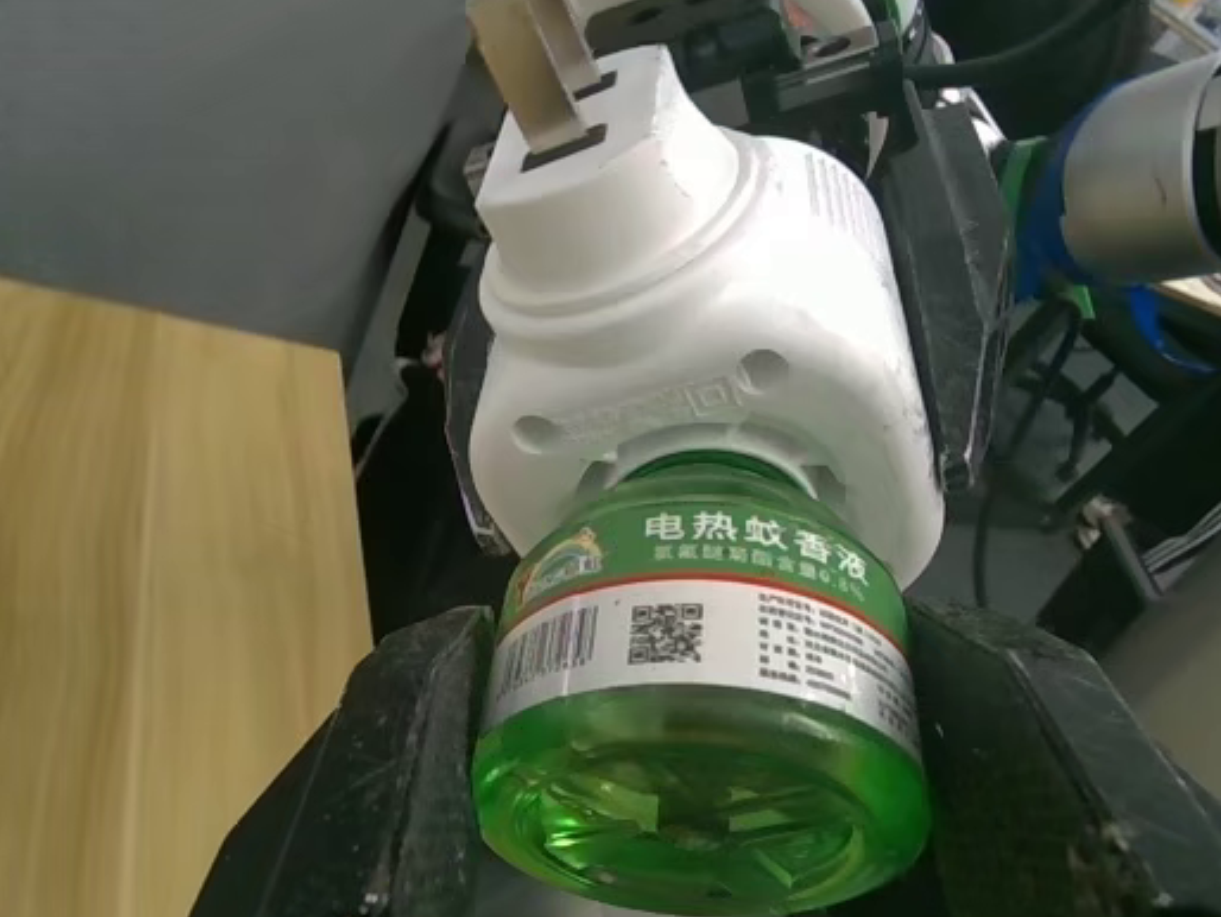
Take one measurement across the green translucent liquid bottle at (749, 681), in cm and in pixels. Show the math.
Real size ~ 3.7 cm
Endpoints: (489, 712), (906, 663)
Apparent size = sqrt((906 - 489)**2 + (712 - 663)**2) = 420 px
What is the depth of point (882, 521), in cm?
11.0
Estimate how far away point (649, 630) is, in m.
0.076
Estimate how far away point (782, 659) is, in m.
0.074
